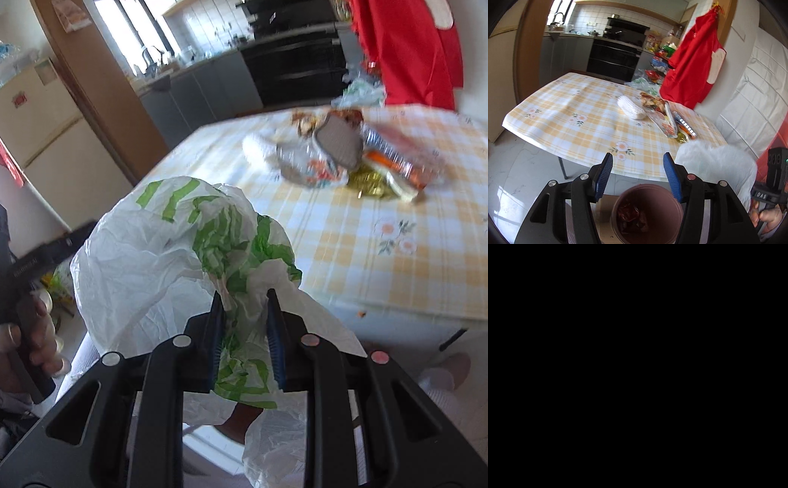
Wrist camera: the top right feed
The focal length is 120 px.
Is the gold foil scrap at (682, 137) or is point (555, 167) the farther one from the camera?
Point (555, 167)
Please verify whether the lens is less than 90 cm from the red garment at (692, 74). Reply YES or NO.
YES
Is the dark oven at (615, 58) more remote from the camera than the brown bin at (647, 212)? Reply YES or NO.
YES
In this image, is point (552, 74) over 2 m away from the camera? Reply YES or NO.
NO
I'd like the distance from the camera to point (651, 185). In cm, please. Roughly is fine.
Roughly 39 cm
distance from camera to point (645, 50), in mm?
Roughly 1690 mm
